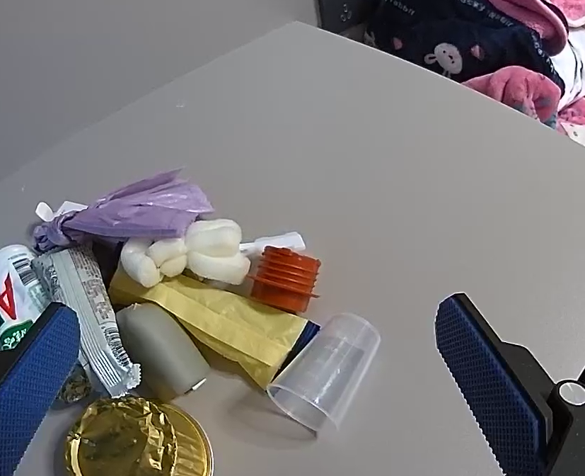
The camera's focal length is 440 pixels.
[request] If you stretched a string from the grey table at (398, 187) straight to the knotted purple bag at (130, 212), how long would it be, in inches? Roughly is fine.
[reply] Looks like 8 inches.
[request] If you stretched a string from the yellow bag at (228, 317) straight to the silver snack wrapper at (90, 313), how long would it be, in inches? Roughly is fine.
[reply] Looks like 3 inches.
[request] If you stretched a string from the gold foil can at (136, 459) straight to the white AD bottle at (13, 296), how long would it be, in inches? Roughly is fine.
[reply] Looks like 6 inches.
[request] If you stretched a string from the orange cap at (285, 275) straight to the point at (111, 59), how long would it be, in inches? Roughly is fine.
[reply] Looks like 13 inches.
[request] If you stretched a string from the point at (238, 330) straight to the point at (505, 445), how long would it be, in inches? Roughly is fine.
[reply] Looks like 7 inches.
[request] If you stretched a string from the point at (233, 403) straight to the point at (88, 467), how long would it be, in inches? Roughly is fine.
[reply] Looks like 4 inches.
